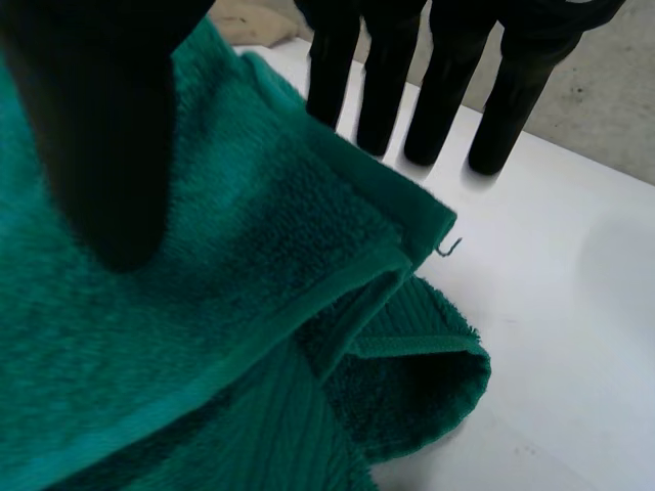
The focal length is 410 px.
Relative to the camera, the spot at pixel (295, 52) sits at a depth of 66.3 cm.
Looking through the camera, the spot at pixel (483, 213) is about 33.5 cm away.
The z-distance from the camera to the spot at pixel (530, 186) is 41.3 cm.
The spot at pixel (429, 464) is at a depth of 15.2 cm.
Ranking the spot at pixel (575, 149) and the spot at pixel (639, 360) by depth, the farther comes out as the spot at pixel (575, 149).
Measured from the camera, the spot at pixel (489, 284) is 25.5 cm away.
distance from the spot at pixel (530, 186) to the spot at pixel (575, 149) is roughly 24.7 cm
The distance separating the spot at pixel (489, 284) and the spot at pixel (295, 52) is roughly 55.3 cm.
